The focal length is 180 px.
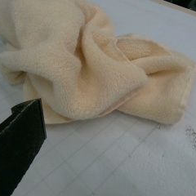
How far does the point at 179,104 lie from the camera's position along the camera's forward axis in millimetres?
168

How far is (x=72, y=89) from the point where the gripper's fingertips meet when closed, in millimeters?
72

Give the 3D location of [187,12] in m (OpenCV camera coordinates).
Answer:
(0.209, -0.200, 0.400)

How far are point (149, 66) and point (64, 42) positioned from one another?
0.099 meters

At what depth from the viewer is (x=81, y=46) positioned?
19.3 centimetres

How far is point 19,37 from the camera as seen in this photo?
189 mm

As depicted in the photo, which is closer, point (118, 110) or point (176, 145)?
point (176, 145)

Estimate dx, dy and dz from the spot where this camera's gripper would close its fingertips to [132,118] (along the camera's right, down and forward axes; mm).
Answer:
(24, 17, 89)

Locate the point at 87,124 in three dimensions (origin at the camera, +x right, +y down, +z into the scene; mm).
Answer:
(-11, 29, 196)

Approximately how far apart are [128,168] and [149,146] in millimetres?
33

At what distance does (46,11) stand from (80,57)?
0.060 m

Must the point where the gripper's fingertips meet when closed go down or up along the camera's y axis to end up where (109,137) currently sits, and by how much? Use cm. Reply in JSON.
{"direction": "down", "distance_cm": 3.5}

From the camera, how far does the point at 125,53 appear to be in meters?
0.210

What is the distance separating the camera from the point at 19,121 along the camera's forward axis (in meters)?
0.074

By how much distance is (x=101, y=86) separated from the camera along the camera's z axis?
0.173 meters

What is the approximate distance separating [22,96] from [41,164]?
0.314 feet

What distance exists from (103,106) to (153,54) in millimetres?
106

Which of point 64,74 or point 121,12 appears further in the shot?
point 121,12

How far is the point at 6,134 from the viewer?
2.60 inches

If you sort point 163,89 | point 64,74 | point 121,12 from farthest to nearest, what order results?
point 121,12 > point 163,89 > point 64,74

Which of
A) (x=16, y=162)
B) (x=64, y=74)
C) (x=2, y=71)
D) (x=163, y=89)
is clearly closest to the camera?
(x=16, y=162)

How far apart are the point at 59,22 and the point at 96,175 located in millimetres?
153

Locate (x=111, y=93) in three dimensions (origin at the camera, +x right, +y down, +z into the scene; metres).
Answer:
(0.013, -0.004, 0.167)

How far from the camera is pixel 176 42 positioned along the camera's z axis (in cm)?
30.9

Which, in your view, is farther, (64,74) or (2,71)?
(2,71)

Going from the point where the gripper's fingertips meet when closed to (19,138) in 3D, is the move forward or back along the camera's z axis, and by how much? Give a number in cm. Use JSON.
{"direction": "back", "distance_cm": 3.8}

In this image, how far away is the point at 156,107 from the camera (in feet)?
0.579
